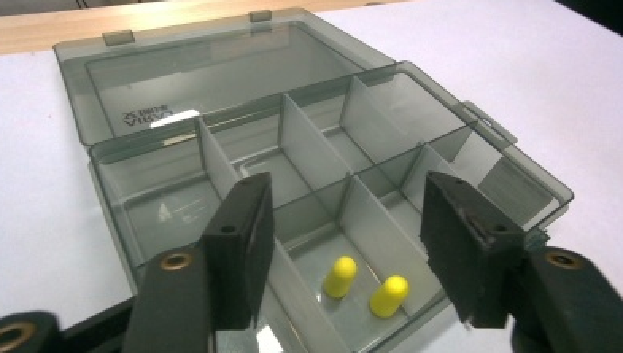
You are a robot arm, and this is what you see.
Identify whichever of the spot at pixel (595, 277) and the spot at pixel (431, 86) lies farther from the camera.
The spot at pixel (431, 86) is the farther one.
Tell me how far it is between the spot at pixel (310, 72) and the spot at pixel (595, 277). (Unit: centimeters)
~24.2cm
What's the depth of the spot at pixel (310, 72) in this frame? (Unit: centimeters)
The camera is 27.5cm from the spot at pixel (310, 72).
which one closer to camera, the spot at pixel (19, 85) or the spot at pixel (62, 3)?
Looks like the spot at pixel (19, 85).
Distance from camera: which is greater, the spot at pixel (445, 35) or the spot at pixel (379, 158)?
Farther: the spot at pixel (445, 35)
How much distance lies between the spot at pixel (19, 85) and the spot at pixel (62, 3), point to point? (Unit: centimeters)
It's about 158.8cm.
